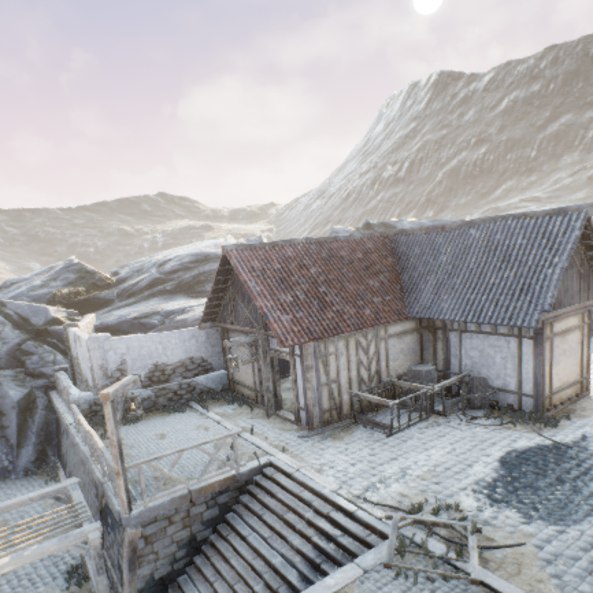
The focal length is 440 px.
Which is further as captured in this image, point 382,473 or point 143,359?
point 143,359

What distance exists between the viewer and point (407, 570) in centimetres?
749

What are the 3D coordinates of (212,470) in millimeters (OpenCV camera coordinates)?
(-2295, 4776, 11486)

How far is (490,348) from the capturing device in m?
14.4

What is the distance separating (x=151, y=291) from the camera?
98.4 ft

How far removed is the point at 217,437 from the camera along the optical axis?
10.9 metres

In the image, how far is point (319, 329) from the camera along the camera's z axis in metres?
13.6

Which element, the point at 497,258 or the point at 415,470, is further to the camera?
the point at 497,258

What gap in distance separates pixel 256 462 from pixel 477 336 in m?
8.23

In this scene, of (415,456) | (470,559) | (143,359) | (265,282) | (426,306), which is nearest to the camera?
(470,559)

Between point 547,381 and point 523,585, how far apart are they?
303 inches

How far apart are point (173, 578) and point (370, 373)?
8460 mm

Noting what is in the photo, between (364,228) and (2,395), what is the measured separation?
27.6 meters

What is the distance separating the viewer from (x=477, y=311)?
13895mm

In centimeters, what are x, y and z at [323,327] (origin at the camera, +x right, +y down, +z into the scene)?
(81, 104, 1371)

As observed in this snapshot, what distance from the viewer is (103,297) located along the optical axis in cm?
2950

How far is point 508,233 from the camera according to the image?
14.8m

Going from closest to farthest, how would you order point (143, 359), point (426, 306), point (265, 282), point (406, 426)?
1. point (406, 426)
2. point (265, 282)
3. point (426, 306)
4. point (143, 359)

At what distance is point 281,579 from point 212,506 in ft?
9.08

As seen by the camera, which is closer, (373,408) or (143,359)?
(373,408)

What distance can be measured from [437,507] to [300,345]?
5999 mm

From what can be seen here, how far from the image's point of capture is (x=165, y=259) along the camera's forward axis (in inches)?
1309

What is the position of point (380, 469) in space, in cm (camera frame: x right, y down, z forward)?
(210, 442, 1102)
